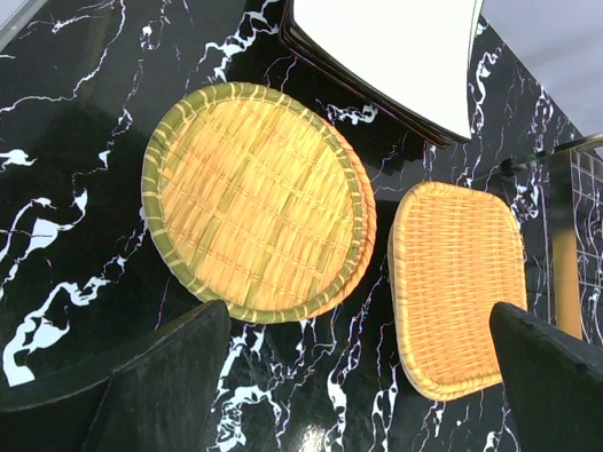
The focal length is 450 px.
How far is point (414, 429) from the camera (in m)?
0.429
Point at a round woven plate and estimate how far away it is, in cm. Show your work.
Location: (258, 200)
Edges: (154, 135), (361, 277)
Span in the image = √((361 - 154)² + (277 - 135)²) = 251 px
Actual span ≈ 19.1 cm
Distance from the camera = focal length · actual span / span in the image = 450 · 19.1 / 251 = 34.2 cm
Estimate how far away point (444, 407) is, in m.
0.457
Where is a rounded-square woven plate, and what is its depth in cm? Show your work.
Location: (454, 251)
Edges: (452, 185), (463, 394)
Span in the image = √((463 - 452)² + (394 - 185)²) = 209 px
Actual span ≈ 20.2 cm
Distance from the camera = focal length · actual span / span in the image = 450 · 20.2 / 209 = 43.5 cm
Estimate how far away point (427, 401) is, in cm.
44.4
